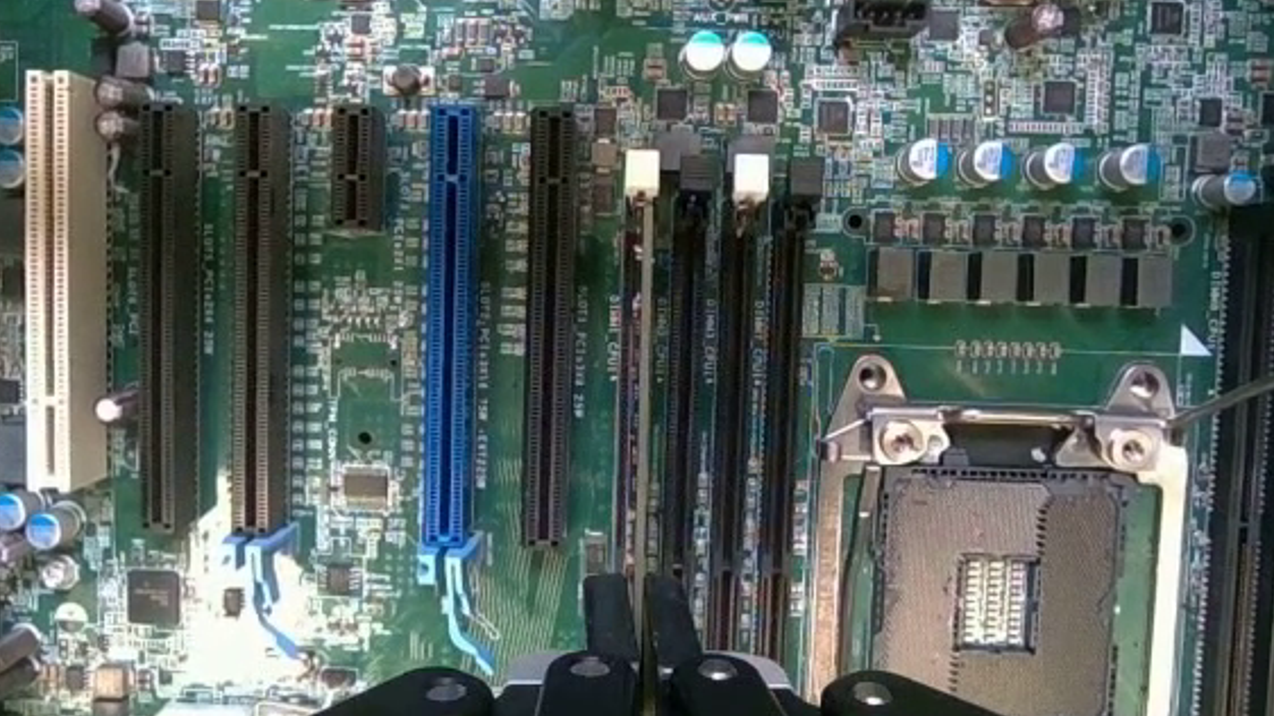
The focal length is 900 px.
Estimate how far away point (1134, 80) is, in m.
0.180
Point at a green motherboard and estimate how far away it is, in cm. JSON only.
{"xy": [388, 463], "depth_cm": 19.3}
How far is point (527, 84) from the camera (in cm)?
18.7
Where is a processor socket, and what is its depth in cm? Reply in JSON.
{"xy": [996, 594], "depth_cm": 18.6}
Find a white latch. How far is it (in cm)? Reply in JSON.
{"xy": [640, 171], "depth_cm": 16.9}
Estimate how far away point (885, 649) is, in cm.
18.7
